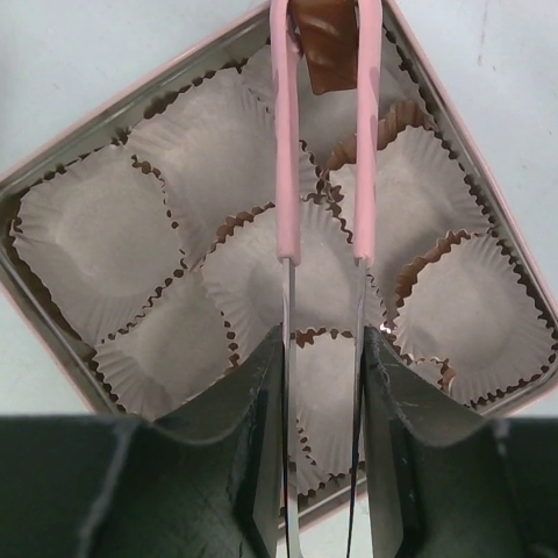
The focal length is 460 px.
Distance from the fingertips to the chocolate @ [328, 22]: 10.1 centimeters.
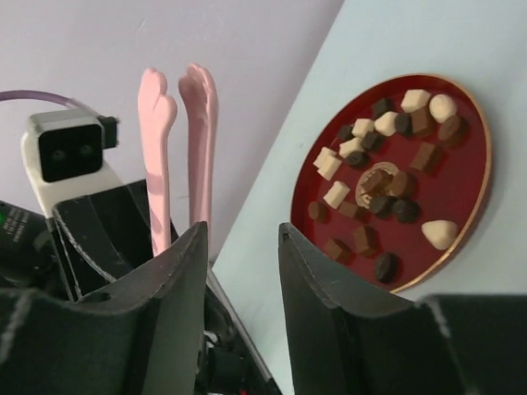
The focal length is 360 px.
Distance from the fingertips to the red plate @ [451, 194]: 32.3 centimeters.
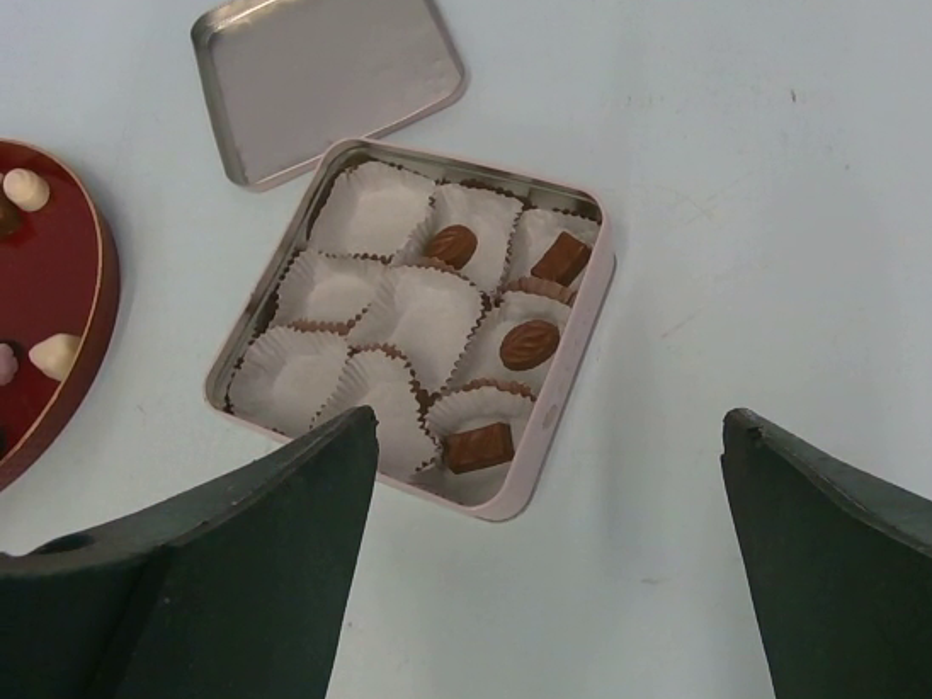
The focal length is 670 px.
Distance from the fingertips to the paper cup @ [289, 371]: 29.8 centimeters.
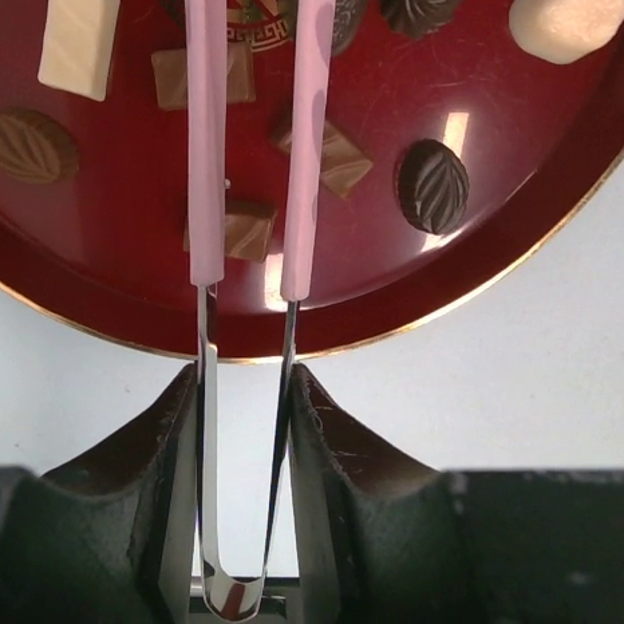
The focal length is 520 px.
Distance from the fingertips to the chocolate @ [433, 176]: 10.7 centimeters.
